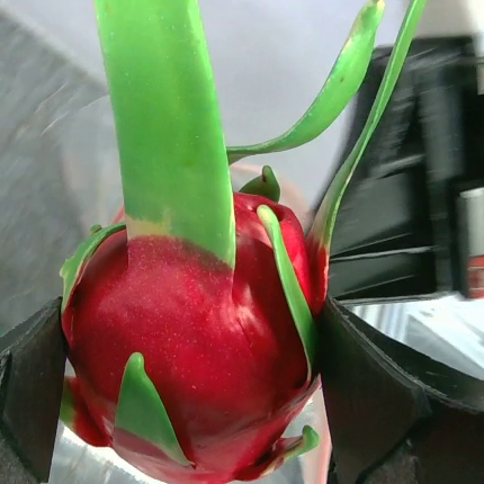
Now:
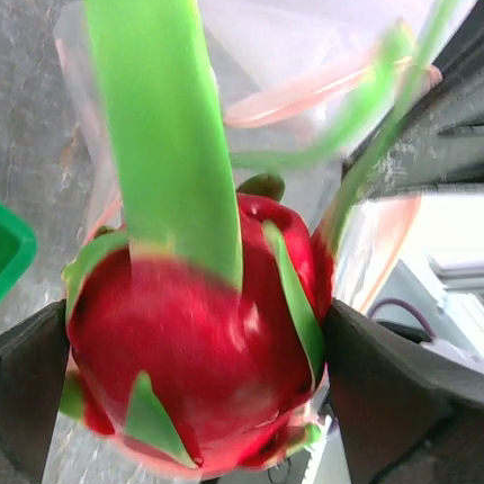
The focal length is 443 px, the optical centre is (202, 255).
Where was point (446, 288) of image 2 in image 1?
out of view
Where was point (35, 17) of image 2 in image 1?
[60, 187]
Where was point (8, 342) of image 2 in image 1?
on the gripper
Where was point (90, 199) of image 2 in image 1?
hidden
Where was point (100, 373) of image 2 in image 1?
moved
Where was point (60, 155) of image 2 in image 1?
hidden
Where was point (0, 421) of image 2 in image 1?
on the gripper
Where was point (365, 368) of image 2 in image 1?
on the gripper
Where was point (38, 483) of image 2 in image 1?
on the gripper
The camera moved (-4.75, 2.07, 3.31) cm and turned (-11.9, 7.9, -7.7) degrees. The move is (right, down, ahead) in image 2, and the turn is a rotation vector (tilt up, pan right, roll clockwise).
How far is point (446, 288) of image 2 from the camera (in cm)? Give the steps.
Match in image 1: out of view, so can't triangulate
Depth ≈ 73.0 cm
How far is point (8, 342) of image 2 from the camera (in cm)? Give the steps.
Match in image 1: it moves with the camera, so can't triangulate
Depth ≈ 10.4 cm
